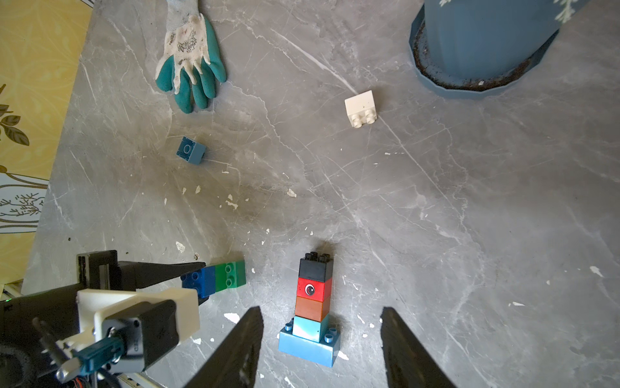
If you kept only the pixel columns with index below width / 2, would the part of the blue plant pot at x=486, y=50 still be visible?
no

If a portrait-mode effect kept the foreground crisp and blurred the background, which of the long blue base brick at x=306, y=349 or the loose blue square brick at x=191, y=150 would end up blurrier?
the loose blue square brick

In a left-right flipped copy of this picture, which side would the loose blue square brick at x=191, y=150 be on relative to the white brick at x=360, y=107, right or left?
right

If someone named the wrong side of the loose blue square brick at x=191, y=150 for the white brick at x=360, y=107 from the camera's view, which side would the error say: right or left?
left

